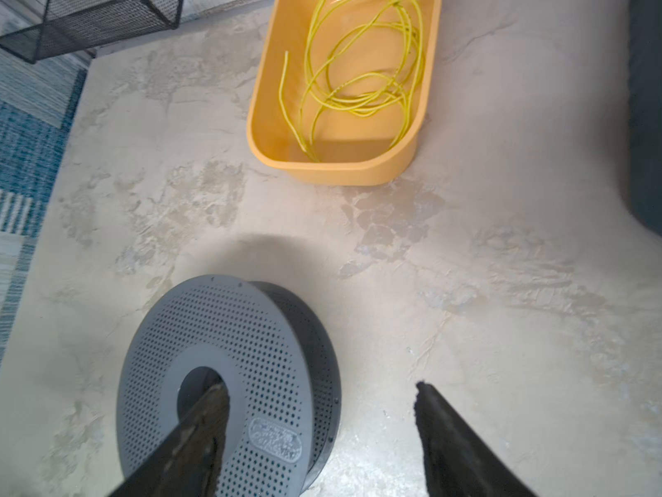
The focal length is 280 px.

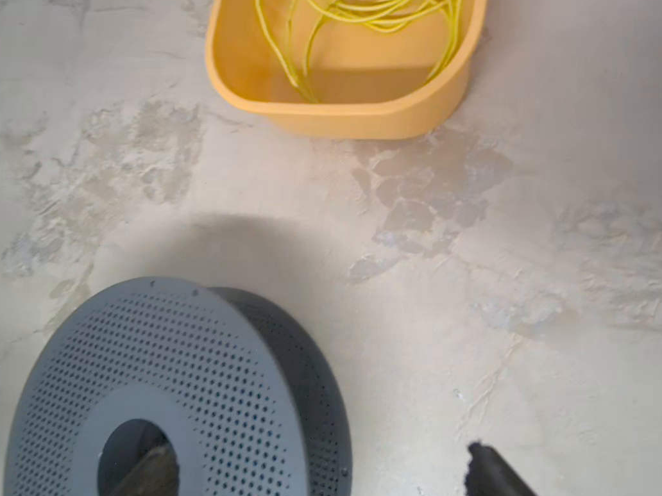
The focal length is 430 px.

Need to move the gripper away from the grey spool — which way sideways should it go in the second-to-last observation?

right

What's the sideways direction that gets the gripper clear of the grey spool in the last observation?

right

